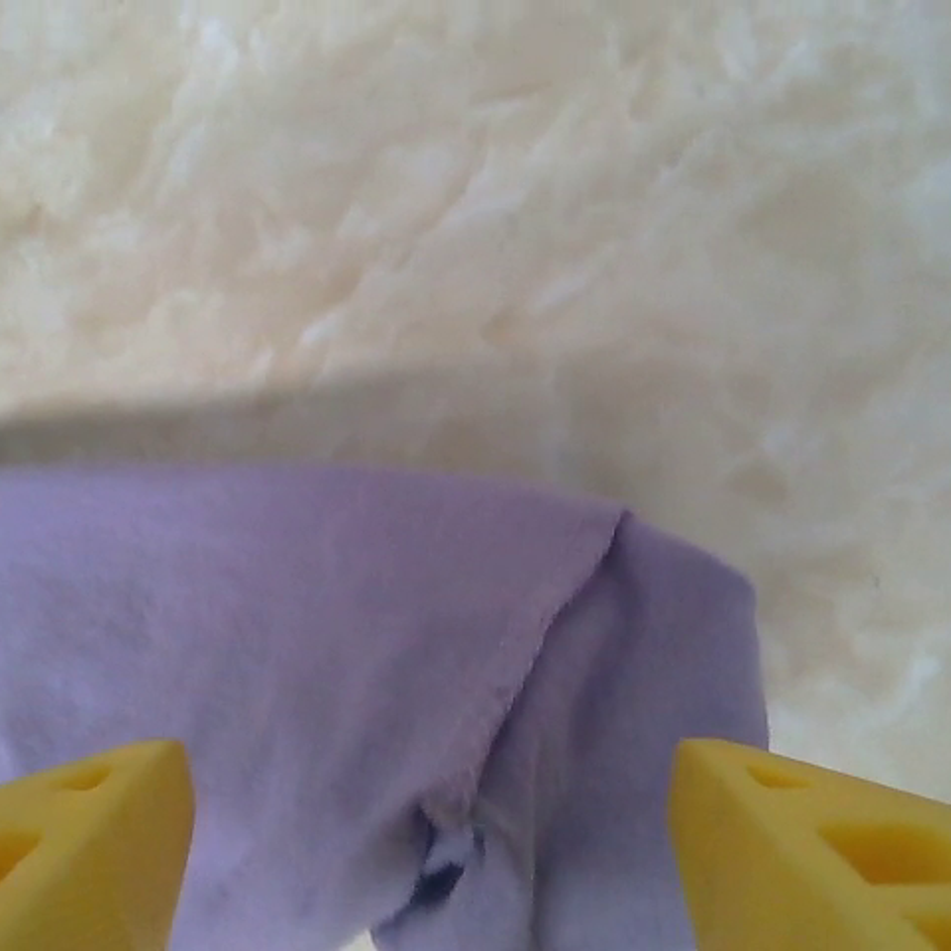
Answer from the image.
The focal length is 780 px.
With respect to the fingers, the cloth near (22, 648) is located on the left.
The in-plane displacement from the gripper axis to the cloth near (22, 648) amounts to 10.1 cm to the left and 4.9 cm down.
